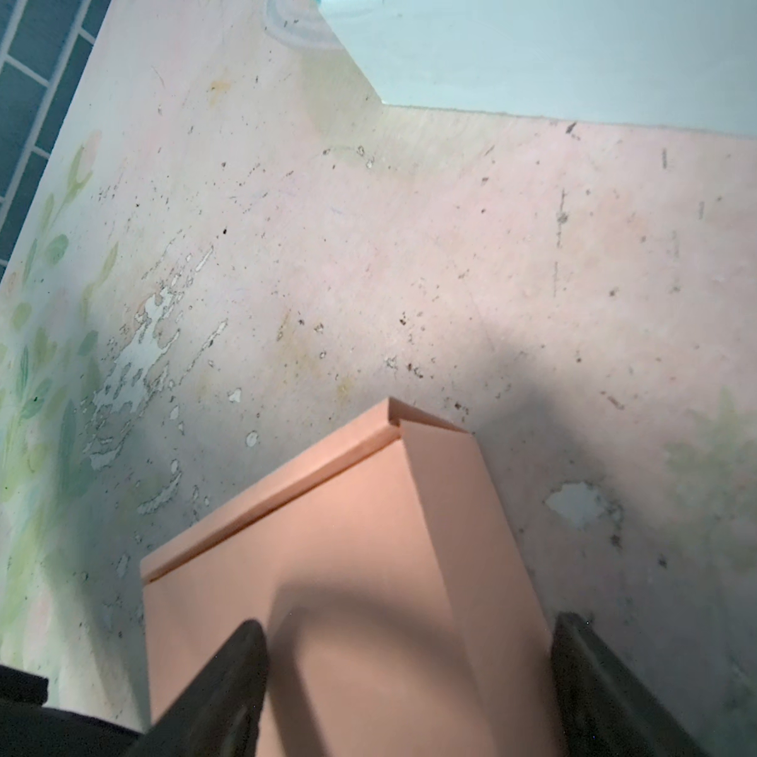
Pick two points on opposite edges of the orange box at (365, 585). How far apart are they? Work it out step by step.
Actual size ≈ 10.9 cm
Endpoints: (143, 603), (525, 573)
Apparent size = √((525 - 143)² + (603 - 573)²) = 383 px
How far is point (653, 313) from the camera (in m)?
0.106
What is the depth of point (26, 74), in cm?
43.9
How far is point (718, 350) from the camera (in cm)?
9.8
